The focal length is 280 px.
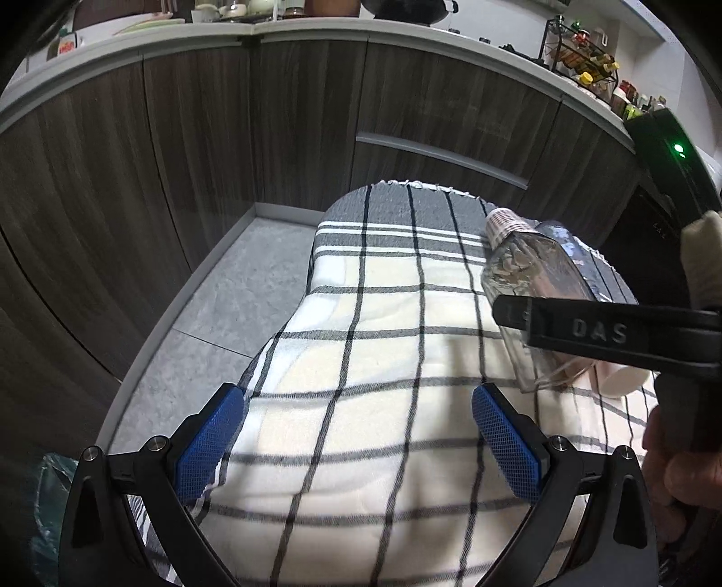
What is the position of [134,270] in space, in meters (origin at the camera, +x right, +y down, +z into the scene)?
(-0.522, -0.085, 0.488)

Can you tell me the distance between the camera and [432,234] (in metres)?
0.327

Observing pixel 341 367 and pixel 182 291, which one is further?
pixel 182 291

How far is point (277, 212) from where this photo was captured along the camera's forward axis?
3.429 feet

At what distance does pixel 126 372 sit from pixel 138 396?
104 millimetres

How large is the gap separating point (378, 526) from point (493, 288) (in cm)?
17.2

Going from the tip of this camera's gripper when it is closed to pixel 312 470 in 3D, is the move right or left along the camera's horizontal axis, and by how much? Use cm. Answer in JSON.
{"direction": "left", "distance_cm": 2.9}

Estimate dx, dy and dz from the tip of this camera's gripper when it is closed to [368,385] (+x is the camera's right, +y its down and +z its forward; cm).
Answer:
(0.8, 2.2, 6.4)

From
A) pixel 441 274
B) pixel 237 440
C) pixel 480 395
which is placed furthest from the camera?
pixel 441 274

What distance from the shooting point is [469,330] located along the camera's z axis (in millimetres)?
238

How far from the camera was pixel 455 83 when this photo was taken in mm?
553

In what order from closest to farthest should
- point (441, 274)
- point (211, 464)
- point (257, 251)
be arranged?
1. point (211, 464)
2. point (441, 274)
3. point (257, 251)

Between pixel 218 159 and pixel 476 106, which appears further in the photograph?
pixel 218 159

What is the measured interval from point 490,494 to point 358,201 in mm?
358

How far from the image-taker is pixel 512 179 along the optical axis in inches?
28.48

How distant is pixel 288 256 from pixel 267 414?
2.808ft

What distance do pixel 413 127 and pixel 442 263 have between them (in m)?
0.635

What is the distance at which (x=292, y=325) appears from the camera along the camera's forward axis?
219mm

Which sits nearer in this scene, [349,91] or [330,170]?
[349,91]

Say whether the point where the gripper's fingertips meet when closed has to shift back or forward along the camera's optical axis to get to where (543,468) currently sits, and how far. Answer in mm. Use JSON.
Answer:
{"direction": "back", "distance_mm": 75}

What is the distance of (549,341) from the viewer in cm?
8.5

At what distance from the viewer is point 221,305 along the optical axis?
800 millimetres

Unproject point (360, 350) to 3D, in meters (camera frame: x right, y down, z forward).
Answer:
(0.002, 0.034, 0.213)

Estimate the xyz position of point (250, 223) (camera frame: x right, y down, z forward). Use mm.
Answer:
(-449, -346, 1056)

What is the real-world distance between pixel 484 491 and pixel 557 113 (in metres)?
0.932

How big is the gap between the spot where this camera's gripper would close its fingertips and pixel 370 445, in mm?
68

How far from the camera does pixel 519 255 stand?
0.149 metres
